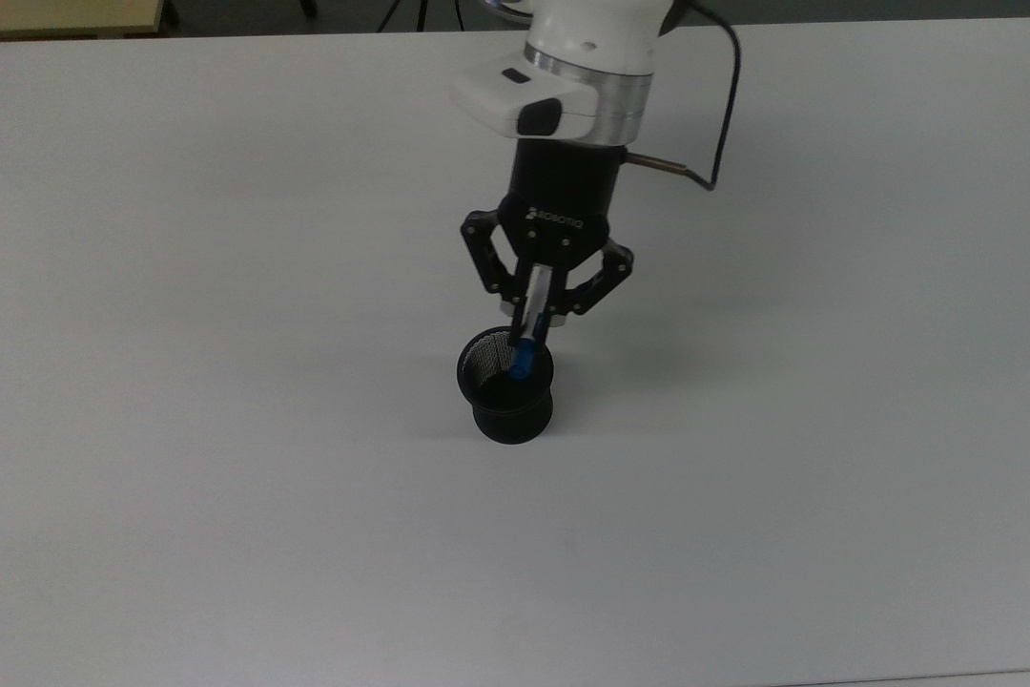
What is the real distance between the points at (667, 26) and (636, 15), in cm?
14.1
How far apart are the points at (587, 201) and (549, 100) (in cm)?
8.3
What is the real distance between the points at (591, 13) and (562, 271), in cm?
18.4
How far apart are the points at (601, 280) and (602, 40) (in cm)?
17.6
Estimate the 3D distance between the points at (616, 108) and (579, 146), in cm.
4.9
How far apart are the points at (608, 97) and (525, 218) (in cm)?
11.6
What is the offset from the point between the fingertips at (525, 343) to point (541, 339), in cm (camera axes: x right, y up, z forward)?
1.3, 0.4, -1.5
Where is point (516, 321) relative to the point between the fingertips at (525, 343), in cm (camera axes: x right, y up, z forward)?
-0.5, 1.8, -2.2
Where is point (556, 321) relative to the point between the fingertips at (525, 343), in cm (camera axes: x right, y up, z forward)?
2.5, 1.8, -2.0
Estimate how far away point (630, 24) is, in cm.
52.2
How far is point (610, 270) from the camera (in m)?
0.626
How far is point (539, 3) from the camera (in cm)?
54.2
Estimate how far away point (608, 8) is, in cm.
51.2
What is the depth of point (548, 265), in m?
0.629
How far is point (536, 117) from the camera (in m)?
0.522
